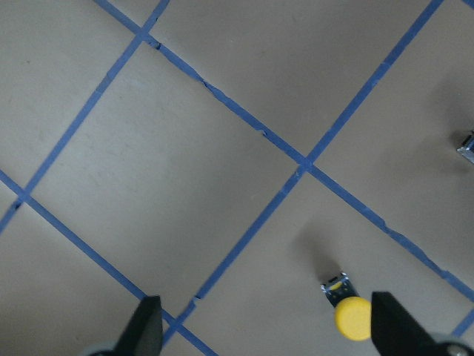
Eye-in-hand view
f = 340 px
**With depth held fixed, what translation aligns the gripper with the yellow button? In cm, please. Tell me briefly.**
Go 9.4 cm right and 8.3 cm down.

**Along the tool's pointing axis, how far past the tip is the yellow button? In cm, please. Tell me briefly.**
Around 15.4 cm forward.

